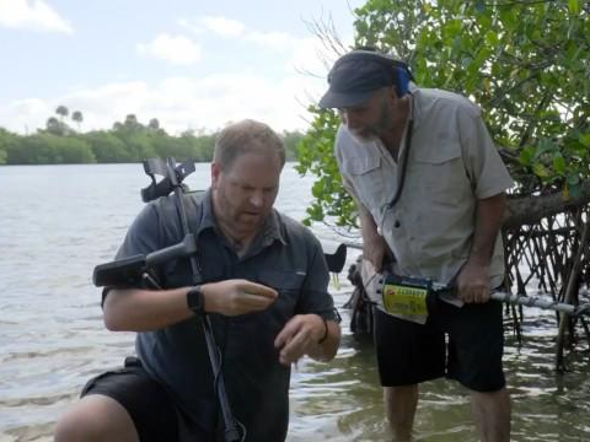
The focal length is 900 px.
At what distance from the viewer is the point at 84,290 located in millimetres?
11662

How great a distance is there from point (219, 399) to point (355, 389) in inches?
126

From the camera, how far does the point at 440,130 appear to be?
11.3 feet

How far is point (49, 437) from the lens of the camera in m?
5.25

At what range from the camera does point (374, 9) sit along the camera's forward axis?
686 cm

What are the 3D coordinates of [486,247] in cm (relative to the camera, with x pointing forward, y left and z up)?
(347, -74, -10)

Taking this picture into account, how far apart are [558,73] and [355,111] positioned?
1.93 m

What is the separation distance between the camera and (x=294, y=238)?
3095 mm

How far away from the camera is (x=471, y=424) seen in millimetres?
4987

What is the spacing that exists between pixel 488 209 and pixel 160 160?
4.20 ft

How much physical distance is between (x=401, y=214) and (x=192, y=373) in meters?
1.13

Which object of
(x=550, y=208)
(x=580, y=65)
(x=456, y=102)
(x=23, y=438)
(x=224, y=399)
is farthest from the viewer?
(x=550, y=208)

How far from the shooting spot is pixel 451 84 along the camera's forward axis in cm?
536

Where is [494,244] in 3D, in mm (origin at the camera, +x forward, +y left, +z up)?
(3512, -788, -95)

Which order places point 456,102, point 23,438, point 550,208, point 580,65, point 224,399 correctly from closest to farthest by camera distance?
1. point 224,399
2. point 456,102
3. point 580,65
4. point 23,438
5. point 550,208

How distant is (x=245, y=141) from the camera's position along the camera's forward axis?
9.40 ft

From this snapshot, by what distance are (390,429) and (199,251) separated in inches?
62.6

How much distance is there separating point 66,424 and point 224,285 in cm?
64

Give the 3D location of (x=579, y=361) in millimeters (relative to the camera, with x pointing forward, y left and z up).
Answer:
(6299, -2019, -999)

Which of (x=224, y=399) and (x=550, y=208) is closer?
(x=224, y=399)

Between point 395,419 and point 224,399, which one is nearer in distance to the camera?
point 224,399

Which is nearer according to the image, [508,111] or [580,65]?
[580,65]

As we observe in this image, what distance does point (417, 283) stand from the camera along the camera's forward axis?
3.55 m
